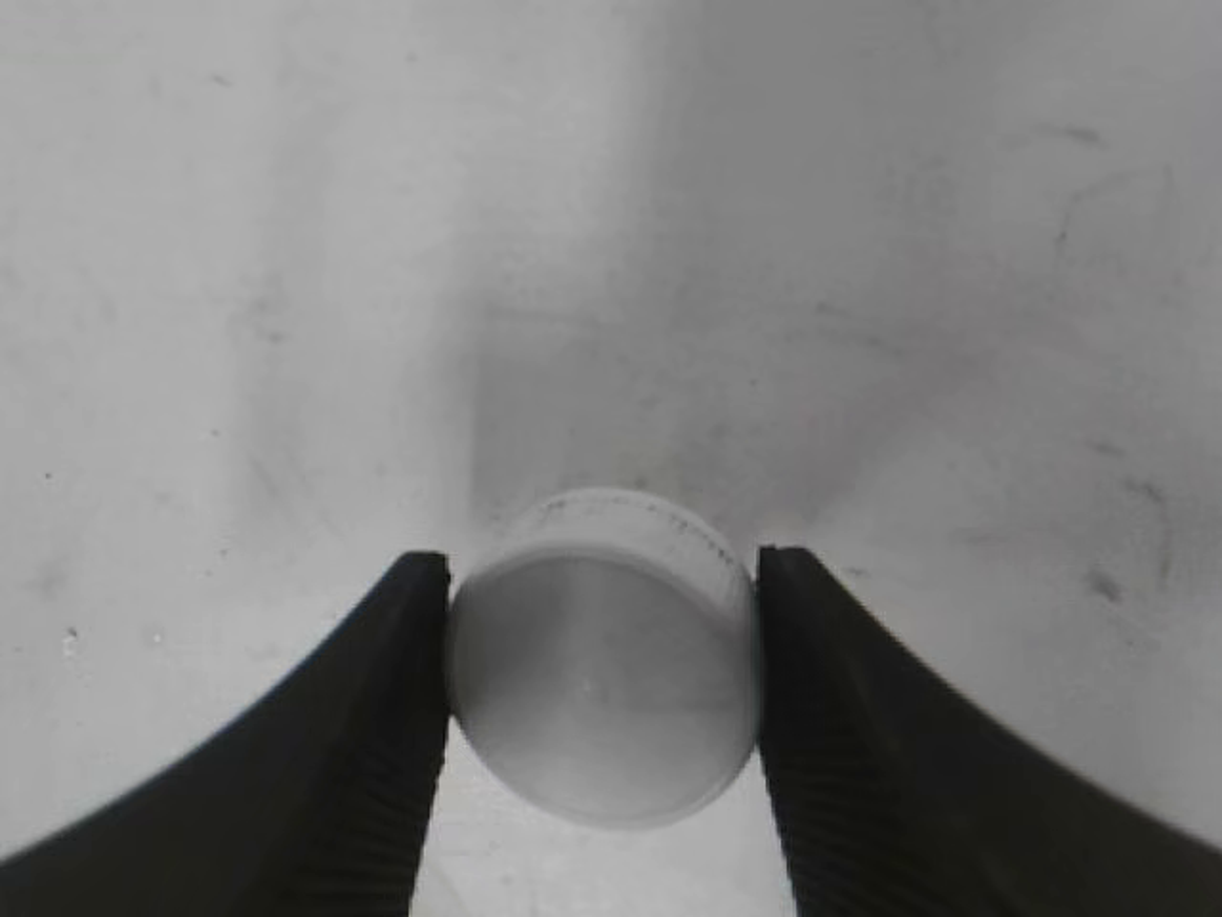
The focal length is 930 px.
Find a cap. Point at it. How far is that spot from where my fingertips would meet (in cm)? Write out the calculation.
Where the fingertips would meet: pixel (606, 620), depth ≈ 12.1 cm
Cap: pixel (604, 656), depth ≈ 11.2 cm
Forward = object depth − fingertip depth = 11.2 − 12.1 = -0.9 cm
Right of the fingertips ≈ 0.0 cm
Down from the fingertips ≈ 0.2 cm
Distance = √(forward² + right² + down²) = √((-0.9)² + 0.0² + 0.2²) = 0.9 cm
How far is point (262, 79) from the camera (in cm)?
13.3
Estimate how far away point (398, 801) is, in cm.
9.3
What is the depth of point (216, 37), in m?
0.132
